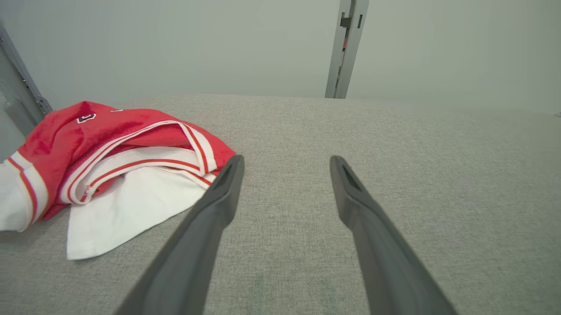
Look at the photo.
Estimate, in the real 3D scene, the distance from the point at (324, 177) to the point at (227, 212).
0.168 meters
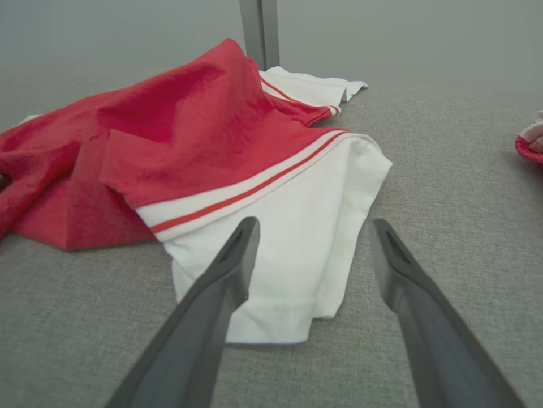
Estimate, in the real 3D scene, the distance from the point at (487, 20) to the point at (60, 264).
0.731 meters
